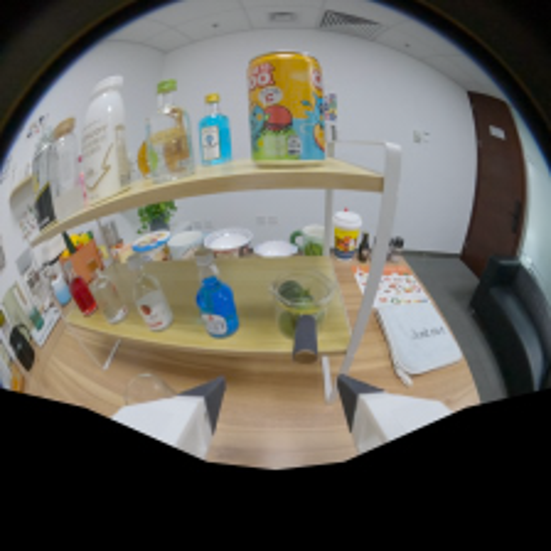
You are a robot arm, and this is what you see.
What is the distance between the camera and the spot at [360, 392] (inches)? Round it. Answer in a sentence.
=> It's roughly 4 in from the lens.
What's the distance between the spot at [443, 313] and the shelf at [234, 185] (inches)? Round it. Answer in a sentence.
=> My estimate is 75 in.
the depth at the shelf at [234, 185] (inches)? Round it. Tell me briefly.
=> About 5 in from the camera.
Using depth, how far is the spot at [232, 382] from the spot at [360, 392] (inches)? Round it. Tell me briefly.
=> Around 12 in.
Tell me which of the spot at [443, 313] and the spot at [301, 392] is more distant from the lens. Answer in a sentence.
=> The spot at [443, 313] is more distant.
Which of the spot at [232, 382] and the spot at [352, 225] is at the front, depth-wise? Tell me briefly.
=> the spot at [232, 382]
